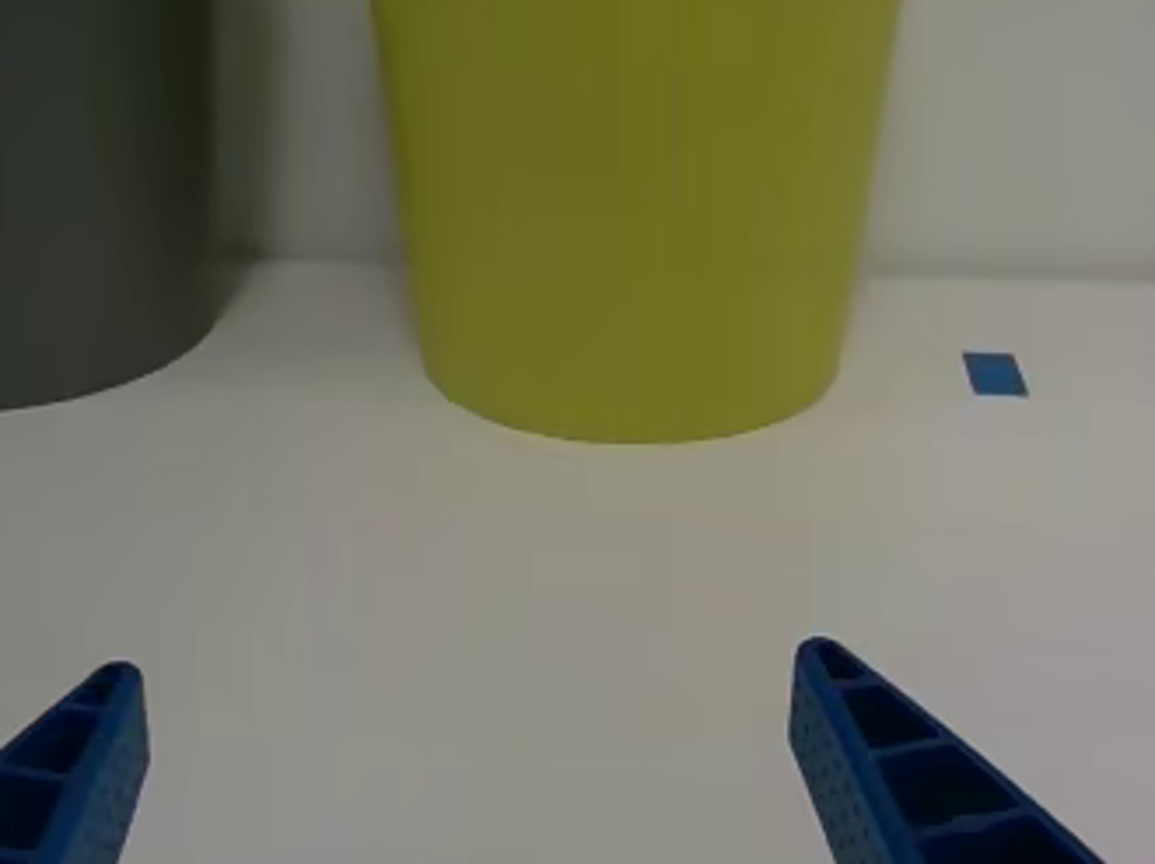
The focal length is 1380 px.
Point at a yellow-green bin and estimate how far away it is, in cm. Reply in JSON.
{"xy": [635, 36], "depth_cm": 40.8}
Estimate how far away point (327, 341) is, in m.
0.557
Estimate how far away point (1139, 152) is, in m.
0.584
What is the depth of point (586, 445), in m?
0.465
